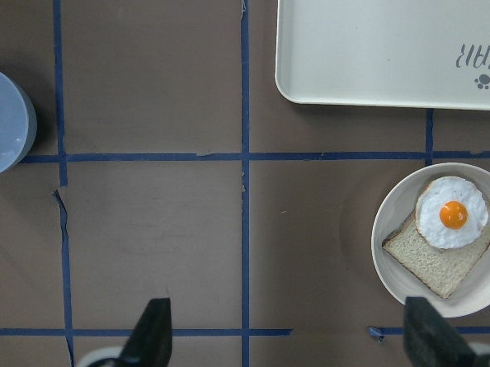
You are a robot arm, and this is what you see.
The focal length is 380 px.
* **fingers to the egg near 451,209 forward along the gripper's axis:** 12.5 inches
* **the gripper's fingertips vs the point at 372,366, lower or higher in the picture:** higher
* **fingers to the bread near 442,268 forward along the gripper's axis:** 12.8 inches
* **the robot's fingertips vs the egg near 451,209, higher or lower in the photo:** lower
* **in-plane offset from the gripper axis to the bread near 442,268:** 9.0 inches right, 4.2 inches down
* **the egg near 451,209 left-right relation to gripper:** right
